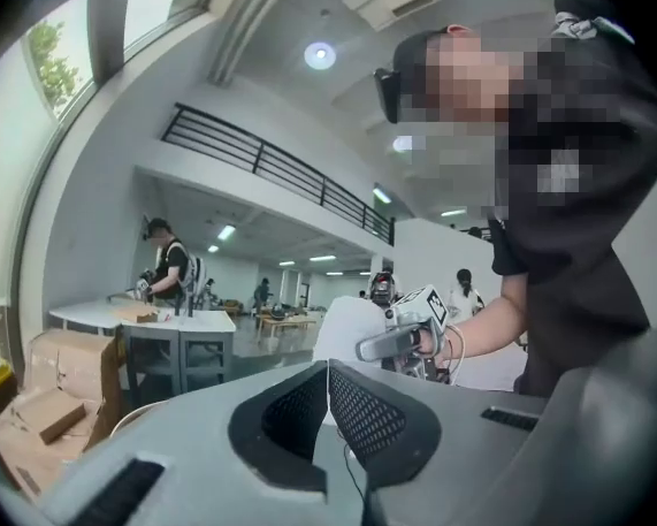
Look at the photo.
[INFO] more distant of the cloth at <342, 327> / the spot at <266, 335>: The spot at <266, 335>
[INFO] the spot at <463, 250> distance from lens: 4.02 meters
[INFO] depth to the spot at <220, 167>: 2.16 meters
[INFO] the spot at <253, 363> distance from lens: 2.27 meters
[INFO] the spot at <297, 128> depth from viewpoint: 3.38 meters
[INFO] real distance the cloth at <342, 327> to the spot at <266, 335>: 4.14 meters
